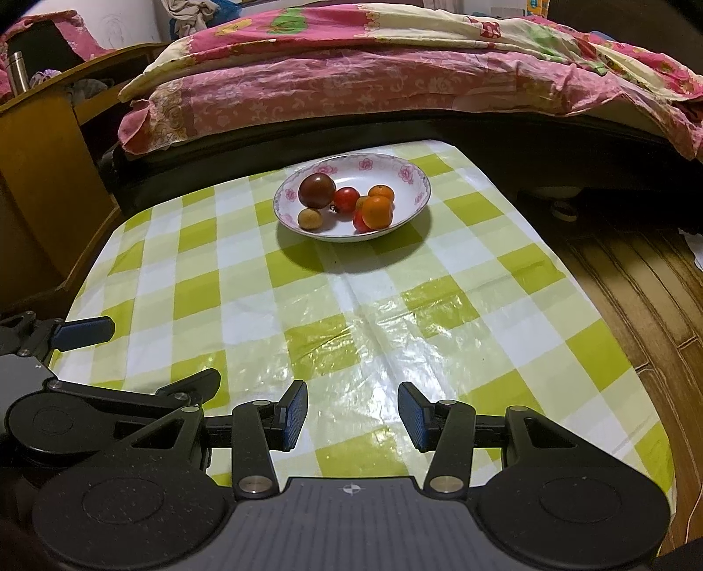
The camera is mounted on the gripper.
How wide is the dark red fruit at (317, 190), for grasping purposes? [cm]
Approximately 4.0 centimeters.
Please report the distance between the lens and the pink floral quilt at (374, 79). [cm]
Approximately 39.5 centimeters.
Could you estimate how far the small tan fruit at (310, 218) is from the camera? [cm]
It's about 33.4 centimeters away.
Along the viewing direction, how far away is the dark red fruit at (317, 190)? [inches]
About 13.0 inches from the camera.
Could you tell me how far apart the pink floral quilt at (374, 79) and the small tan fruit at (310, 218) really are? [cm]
Best guess: 26.4 centimeters.
